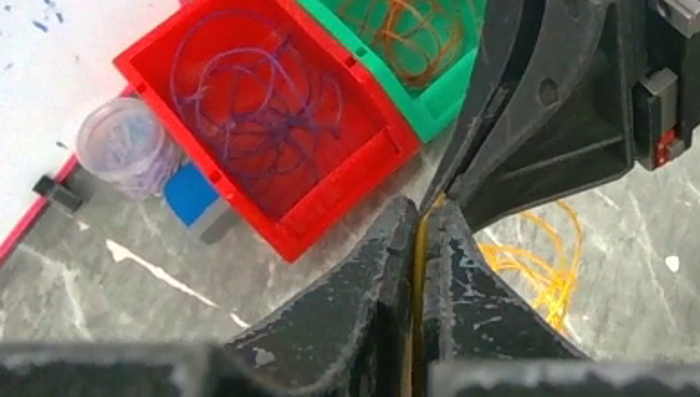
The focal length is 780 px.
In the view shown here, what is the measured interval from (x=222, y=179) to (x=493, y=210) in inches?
10.13

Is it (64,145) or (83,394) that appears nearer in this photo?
(83,394)

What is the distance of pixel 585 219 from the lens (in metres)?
0.521

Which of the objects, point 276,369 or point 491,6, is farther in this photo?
point 491,6

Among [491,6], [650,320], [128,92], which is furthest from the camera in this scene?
[128,92]

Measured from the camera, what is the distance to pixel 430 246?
0.115 metres

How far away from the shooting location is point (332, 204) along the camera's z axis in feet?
1.724

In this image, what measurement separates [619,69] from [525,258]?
0.305 m

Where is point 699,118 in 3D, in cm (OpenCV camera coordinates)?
(12.0, -2.7, 25.3)

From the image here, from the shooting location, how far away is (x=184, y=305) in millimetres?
564

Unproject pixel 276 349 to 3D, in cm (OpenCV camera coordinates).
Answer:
(-0.7, 1.4, 7.9)

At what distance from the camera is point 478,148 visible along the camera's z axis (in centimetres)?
26.7

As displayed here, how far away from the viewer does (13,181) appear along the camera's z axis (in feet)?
1.867

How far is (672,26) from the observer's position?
21.4 cm

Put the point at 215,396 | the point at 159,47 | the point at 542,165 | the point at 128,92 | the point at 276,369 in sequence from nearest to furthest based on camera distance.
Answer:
1. the point at 215,396
2. the point at 276,369
3. the point at 542,165
4. the point at 159,47
5. the point at 128,92

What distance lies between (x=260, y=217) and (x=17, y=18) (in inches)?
8.61

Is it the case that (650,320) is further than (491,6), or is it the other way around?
(650,320)

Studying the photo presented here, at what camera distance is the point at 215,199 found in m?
0.565

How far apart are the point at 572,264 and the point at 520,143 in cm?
28.6

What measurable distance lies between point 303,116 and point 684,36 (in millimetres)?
399

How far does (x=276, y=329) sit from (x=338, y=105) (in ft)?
1.664

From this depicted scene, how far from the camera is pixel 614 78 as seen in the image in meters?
0.233

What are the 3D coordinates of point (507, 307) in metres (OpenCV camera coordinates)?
(0.019, 0.013, 0.091)
